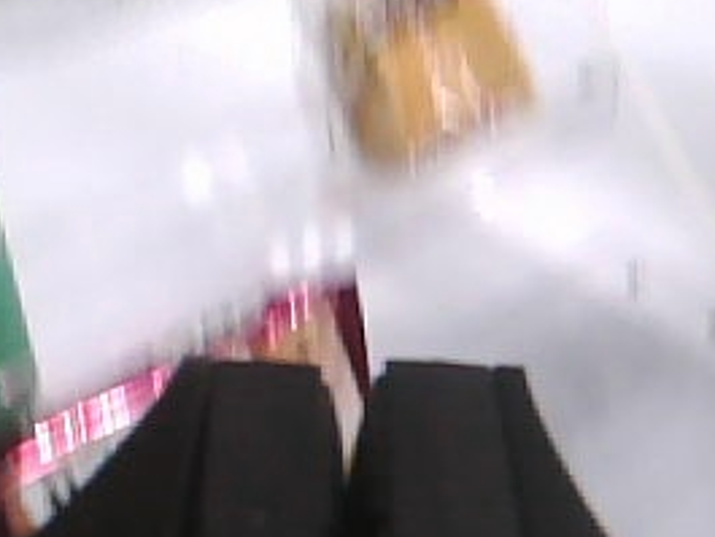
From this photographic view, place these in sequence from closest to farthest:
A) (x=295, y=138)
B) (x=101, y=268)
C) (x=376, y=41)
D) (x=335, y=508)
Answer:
(x=335, y=508)
(x=376, y=41)
(x=101, y=268)
(x=295, y=138)

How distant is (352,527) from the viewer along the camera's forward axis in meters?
0.099

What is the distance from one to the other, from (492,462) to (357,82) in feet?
1.347

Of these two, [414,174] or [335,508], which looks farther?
[414,174]

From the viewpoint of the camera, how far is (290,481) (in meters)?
0.098

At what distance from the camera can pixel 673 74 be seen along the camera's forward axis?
0.771m

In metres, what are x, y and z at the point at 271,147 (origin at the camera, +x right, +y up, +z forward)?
(-0.048, 0.068, 0.732)

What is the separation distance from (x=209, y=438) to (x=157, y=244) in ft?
1.901

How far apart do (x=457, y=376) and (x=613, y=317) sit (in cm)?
50.9

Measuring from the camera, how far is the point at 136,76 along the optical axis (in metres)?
0.809

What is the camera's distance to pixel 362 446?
106mm

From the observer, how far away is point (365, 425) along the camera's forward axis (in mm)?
107

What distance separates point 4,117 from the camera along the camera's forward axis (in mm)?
781

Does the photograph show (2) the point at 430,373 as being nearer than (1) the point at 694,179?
Yes

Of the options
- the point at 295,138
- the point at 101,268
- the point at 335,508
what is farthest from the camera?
the point at 295,138

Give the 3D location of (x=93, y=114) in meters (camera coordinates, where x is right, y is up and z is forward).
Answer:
(-0.157, 0.091, 0.778)

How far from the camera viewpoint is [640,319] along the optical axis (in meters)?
0.607

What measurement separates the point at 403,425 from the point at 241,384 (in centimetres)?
1.5

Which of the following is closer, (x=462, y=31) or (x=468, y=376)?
(x=468, y=376)

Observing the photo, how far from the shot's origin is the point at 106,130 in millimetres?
764

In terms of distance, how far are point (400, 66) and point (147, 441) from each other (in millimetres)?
408

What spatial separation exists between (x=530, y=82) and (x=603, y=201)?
16.7 cm

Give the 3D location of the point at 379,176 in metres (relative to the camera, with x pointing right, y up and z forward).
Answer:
(0.008, 0.035, 0.504)
